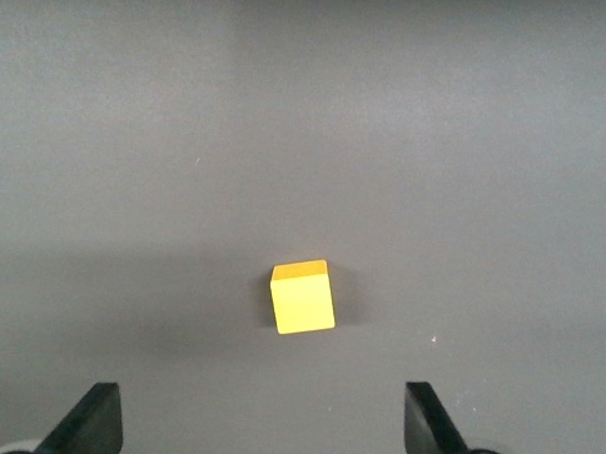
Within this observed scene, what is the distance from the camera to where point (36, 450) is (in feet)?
0.37

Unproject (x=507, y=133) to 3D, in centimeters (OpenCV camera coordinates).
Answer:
(18.3, -8.4, 44.0)

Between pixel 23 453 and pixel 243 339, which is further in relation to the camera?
pixel 243 339

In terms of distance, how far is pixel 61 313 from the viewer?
1.546 feet

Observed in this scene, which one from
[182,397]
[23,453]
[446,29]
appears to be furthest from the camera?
[182,397]

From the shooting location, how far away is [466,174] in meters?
0.45

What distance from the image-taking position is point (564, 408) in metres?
0.49

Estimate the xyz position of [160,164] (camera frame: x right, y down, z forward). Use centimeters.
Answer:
(-13.2, -5.8, 44.5)

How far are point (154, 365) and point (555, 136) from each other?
437 millimetres

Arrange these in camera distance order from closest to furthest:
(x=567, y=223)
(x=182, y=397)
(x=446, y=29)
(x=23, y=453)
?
(x=23, y=453), (x=446, y=29), (x=567, y=223), (x=182, y=397)

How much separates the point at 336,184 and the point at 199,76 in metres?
0.16

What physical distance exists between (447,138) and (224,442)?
1.225 feet

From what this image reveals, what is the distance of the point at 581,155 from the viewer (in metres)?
0.44

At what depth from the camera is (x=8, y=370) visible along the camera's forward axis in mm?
483

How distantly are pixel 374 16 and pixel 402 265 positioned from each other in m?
0.23

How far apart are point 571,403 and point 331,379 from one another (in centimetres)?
24.0

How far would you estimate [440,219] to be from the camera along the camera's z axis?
0.45 m

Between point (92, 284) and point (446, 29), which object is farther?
point (92, 284)

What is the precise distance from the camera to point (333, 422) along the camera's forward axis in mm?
492

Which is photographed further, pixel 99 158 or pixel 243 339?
pixel 243 339

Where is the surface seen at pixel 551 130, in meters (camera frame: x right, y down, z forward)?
(0.222, -0.086, 0.439)

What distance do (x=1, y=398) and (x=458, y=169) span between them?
1.682ft

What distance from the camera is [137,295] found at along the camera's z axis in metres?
0.47
